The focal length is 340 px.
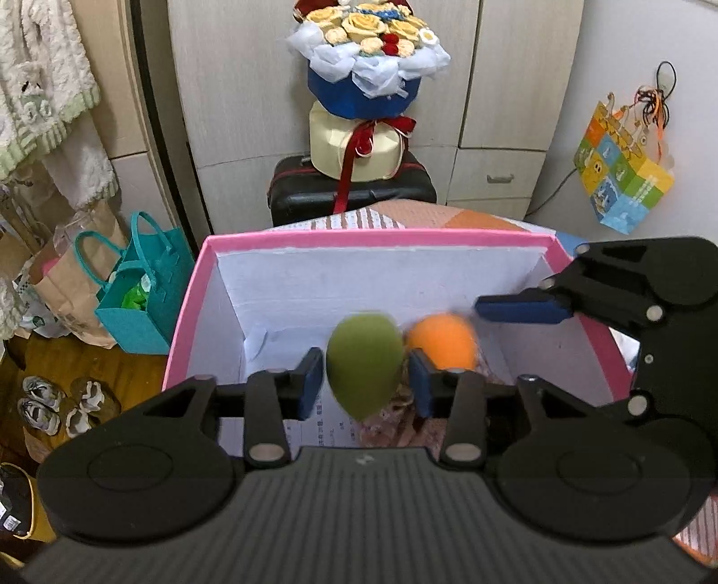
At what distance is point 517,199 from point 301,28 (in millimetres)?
908

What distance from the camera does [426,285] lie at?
0.197 metres

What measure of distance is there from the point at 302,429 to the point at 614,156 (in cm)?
77.8

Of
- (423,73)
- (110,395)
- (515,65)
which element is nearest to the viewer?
(423,73)

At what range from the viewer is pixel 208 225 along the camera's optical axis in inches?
36.39

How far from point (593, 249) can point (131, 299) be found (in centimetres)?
89.8

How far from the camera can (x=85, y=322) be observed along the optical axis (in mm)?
657

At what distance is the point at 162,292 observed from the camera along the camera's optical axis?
68.7 cm

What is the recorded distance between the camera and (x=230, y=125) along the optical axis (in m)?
0.682

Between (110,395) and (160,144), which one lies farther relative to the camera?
(110,395)

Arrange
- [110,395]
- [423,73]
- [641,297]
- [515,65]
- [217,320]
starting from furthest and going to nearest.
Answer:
[110,395] → [515,65] → [423,73] → [217,320] → [641,297]

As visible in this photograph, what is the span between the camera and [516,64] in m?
0.679

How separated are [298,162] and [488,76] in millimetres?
533

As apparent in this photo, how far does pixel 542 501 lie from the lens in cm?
4.0

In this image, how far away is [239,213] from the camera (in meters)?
0.867

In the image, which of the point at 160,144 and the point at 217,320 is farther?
the point at 160,144

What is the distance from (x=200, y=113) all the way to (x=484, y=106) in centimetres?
71.3

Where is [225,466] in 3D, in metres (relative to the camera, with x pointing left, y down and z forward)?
(0.025, 0.035, 0.051)

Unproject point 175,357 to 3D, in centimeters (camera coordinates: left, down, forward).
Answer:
(7.5, 3.2, 11.6)

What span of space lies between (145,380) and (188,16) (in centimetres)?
99.3

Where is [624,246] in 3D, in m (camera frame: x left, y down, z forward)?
(-0.123, -0.014, 0.121)

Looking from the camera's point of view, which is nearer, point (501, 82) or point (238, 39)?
point (238, 39)

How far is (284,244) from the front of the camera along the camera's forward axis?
6.68 inches
